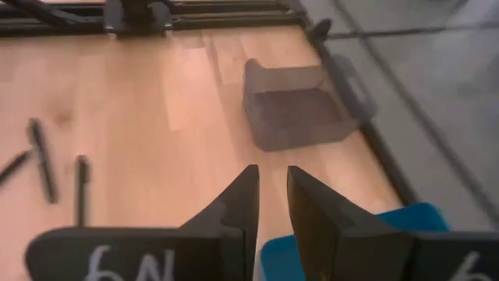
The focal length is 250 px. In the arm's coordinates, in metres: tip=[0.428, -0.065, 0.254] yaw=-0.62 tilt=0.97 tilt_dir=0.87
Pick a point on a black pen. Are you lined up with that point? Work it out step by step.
Black pen: pixel (35, 133)
Spot straight below the gripper: (232, 268)
Gap right in the picture ≈ -0.302 m
Gap up in the picture ≈ 0.168 m
Picture right, in the arm's axes = (cos(yaw), sin(yaw)) = (cos(-0.62), sin(-0.62)) = (0.814, -0.581)
Picture up, in the arm's axes = (-sin(yaw), cos(yaw)) = (0.581, 0.814)
Move = gap right × picture right + gap up × picture up = -0.302 × (0.814, -0.581) + 0.168 × (0.581, 0.814) = (-0.148, 0.312) m
Goal = tip + move = (0.428, -0.065) + (-0.148, 0.312) = (0.280, 0.247) m
Distance to move = √((-0.148)² + 0.312²) = 0.345 m
Lined up (within 0.02 m)? 0.345 ≥ 0.02, so no
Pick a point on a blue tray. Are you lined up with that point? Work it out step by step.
Blue tray: pixel (418, 218)
Spot straight below the gripper: (232, 268)
Gap right in the picture ≈ 0.263 m
Gap up in the picture ≈ 0.067 m
Picture right, in the arm's axes = (cos(yaw), sin(yaw)) = (cos(-0.62), sin(-0.62)) = (0.814, -0.581)
Picture up, in the arm's axes = (-sin(yaw), cos(yaw)) = (0.581, 0.814)
Move = gap right × picture right + gap up × picture up = 0.263 × (0.814, -0.581) + 0.067 × (0.581, 0.814) = (0.253, -0.098) m
Goal = tip + move = (0.428, -0.065) + (0.253, -0.098) = (0.681, -0.163) m
Distance to move = √(0.253² + (-0.098)²) = 0.271 m
Lined up (within 0.02 m)? 0.271 ≥ 0.02, so no
